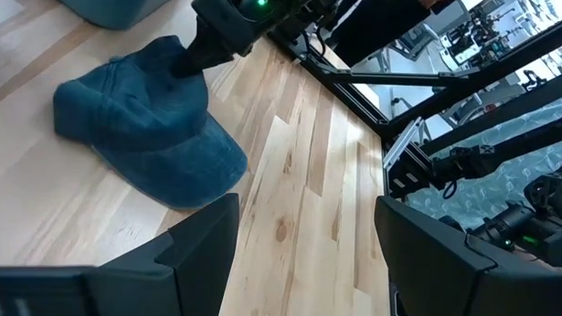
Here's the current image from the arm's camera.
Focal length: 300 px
Does the camera see the spot at x=261, y=142 from a shorter distance than the spot at x=365, y=196?
Yes
how far behind the spot at x=74, y=144, depth-wise, is the spot at x=379, y=57?
3156 millimeters
How far off is the spot at x=436, y=208 from whoever took this picture?
2519 millimeters
Which is nearest the camera out of the spot at x=244, y=119 and the spot at x=62, y=223?
The spot at x=62, y=223
